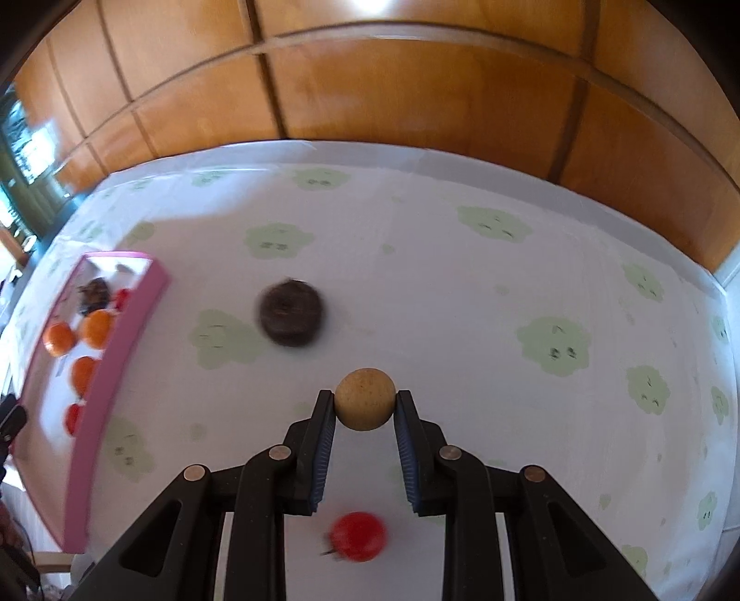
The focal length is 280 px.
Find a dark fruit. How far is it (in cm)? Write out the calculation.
Position in the image: (291, 309)
Edge pixels: (287, 345), (293, 280)
Size in the image = √((293 − 287)² + (345 − 280)²) = 65 px
Real size ≈ 4.2 cm
Distance = focal length × real size ÷ size in the image = 280 × 4.2 ÷ 65 = 18.1 cm
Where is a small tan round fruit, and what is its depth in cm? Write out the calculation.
Position in the image: (366, 393)
Edge pixels: (365, 368), (365, 430)
Size in the image = 430 − 368 = 62 px
Real size ≈ 2.6 cm
Distance = focal length × real size ÷ size in the image = 280 × 2.6 ÷ 62 = 11.7 cm
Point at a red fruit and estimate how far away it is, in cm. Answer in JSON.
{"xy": [358, 533], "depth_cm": 10.9}
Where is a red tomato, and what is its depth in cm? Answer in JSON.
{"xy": [121, 297], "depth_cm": 18.6}
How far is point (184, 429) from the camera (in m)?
0.156
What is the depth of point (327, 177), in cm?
27.0
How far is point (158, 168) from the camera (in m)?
0.371
